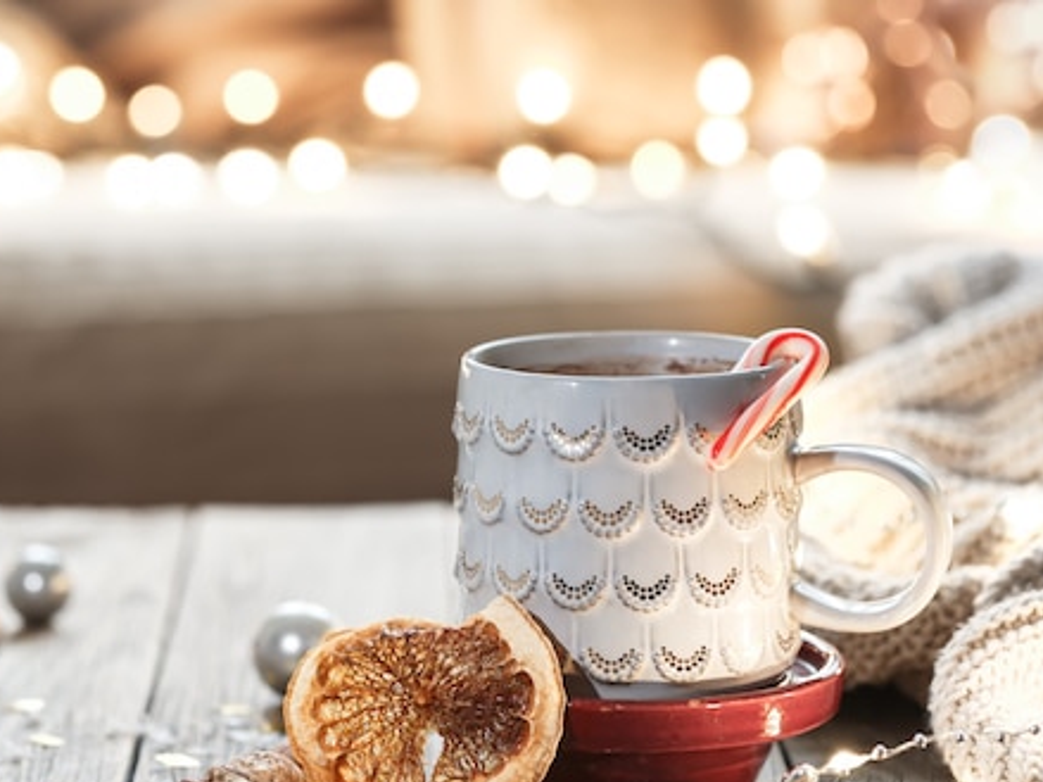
Q: Give the depth of the spot at pixel (x=723, y=626) relative to the camera. (in m)
A: 0.720m
Q: What's the depth of the dried citrus slice located at (x=431, y=716) in this frame? (in m)
A: 0.715m
Q: Estimate the camera's range to the white ceramic mug. (in m)
A: 0.714m
Q: The candy cane located at (x=778, y=393) or the spot at pixel (x=1027, y=467): which one is farther away from the camera?
A: the spot at pixel (x=1027, y=467)
